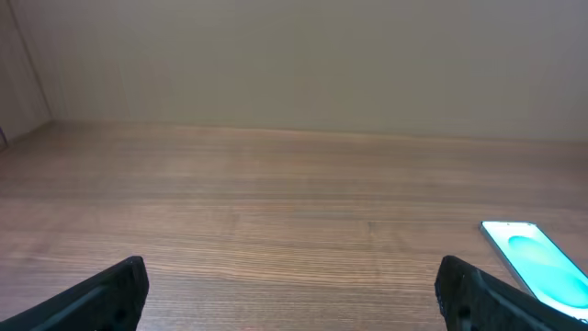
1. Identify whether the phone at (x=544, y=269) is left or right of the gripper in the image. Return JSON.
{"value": "right"}
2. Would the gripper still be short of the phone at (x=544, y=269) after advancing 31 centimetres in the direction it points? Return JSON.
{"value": false}
